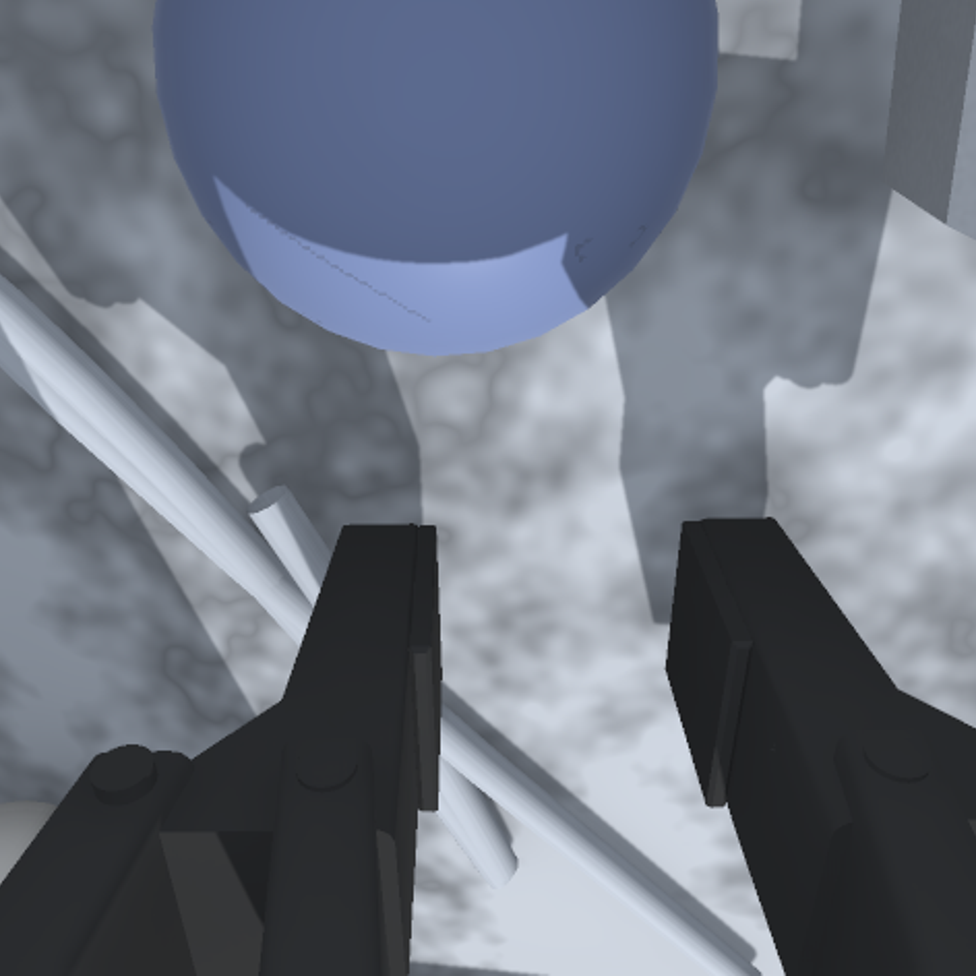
right shift needed to reach the ball? Nope.
Looking at this wrist-camera photo, should the end effector go up or down to be pointed right at the ball? up
In your own frame, how far and which ways do you need to move to touch point (317, 441), in cm? Leave out the unit. Count left and down and forward as positive. [2.8, -1.7, 0.7]
teleop check: sideways distance from claw to point (509, 598), in cm? Leave out the unit. Positive means left. 0.5
How far past the fingertips, in the pointing direction, is point (509, 598), in cm? Leave out the unit. 0.5
I'd like the distance from the camera to the ball. Report lengths in cm. Leave out the unit. 5.0
